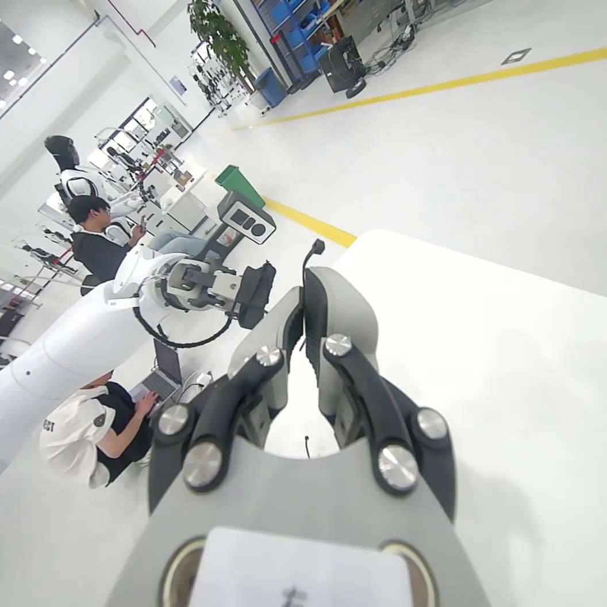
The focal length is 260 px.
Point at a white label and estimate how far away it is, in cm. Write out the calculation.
Location: (246, 568)
Endpoints: (199, 567), (406, 567)
Size in the image = 406 - 199 = 207 px
Physical size: about 3.6 cm
Distance from the camera = focal length * physical size / size in the image = 260 * 3.6 / 207 = 4.5 cm
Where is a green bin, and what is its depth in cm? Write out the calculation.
Location: (230, 180)
Endpoints: (222, 171), (264, 203)
Size in the image = sqrt((264 - 222)^2 + (203 - 171)^2) = 53 px
Physical size: about 49.3 cm
Distance from the camera = focal length * physical size / size in the image = 260 * 49.3 / 53 = 241.8 cm
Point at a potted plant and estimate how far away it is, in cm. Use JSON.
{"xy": [212, 28], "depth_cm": 394.2}
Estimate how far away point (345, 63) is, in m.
2.978
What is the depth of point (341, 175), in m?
2.194
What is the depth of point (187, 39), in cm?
485.9
